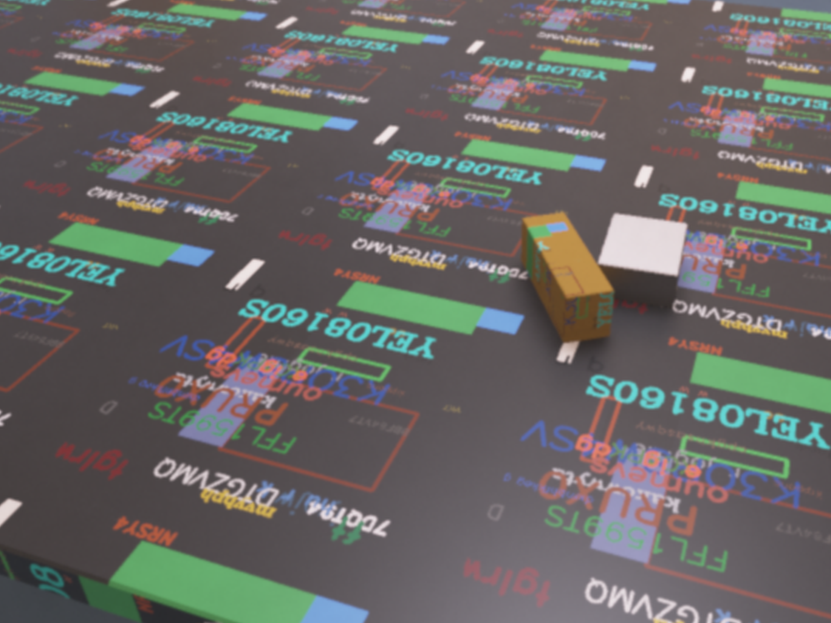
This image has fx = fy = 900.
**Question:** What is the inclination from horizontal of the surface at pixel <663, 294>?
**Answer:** about 90°

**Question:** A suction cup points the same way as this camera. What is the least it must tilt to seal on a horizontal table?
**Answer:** about 53°

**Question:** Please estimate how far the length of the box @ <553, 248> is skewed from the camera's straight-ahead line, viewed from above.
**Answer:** about 9°

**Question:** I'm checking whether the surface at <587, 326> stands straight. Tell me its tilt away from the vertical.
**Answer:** about 0°

